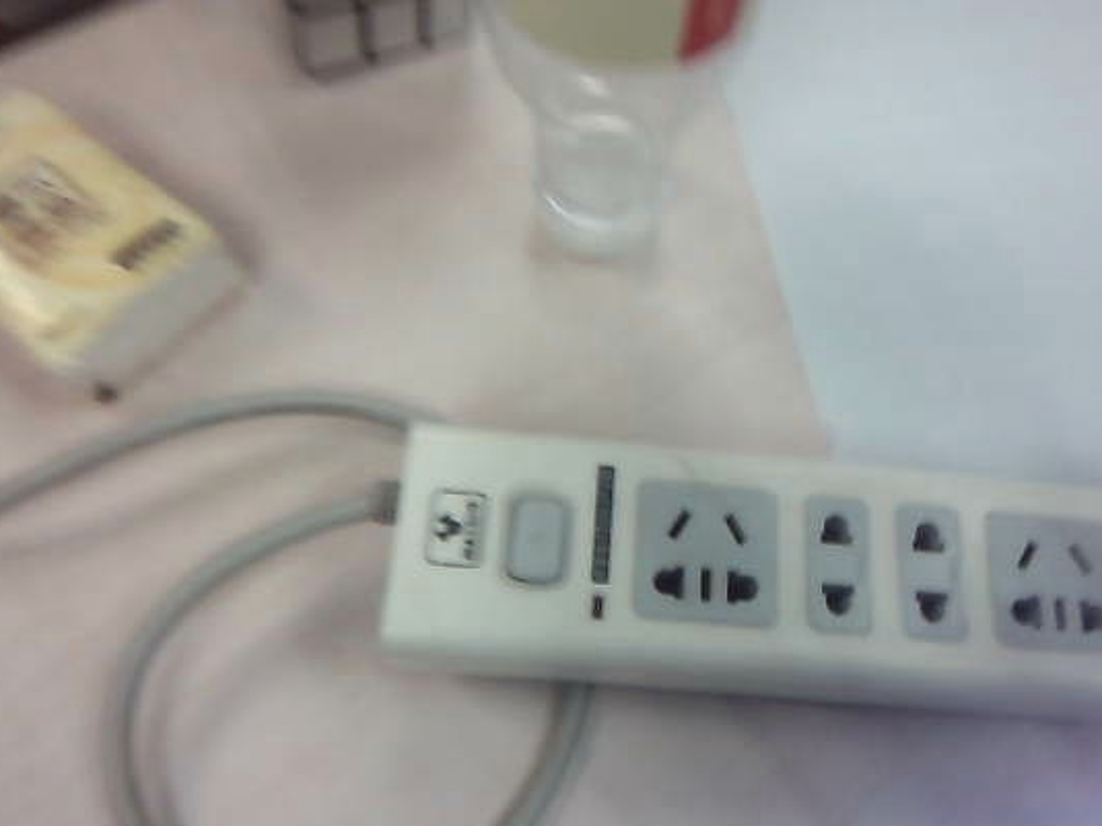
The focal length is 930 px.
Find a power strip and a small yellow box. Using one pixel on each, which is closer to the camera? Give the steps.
Power strip: at (791, 575), depth ≈ 22.2 cm
Small yellow box: at (77, 233), depth ≈ 24.5 cm
Compare the depths: 22.2 < 24.5
Answer: power strip
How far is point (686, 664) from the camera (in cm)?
21.4
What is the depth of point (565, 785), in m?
0.240
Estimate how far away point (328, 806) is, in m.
0.233
